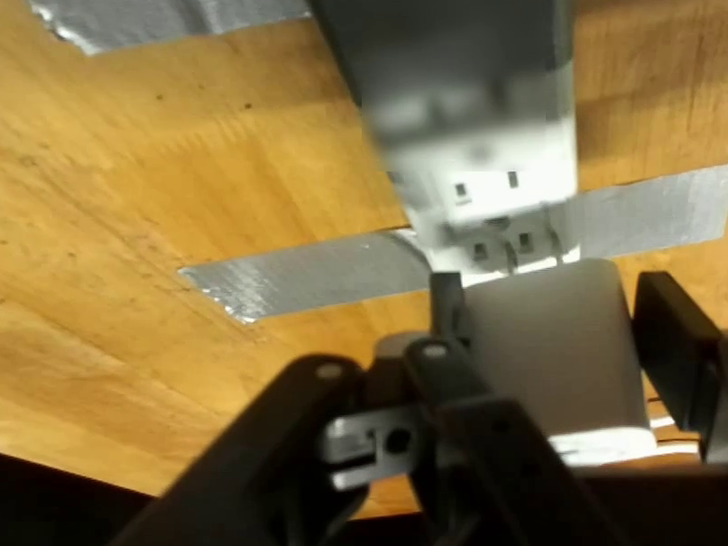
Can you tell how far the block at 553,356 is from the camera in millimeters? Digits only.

153

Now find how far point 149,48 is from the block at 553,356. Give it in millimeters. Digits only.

116

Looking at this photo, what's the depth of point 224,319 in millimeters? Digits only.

278

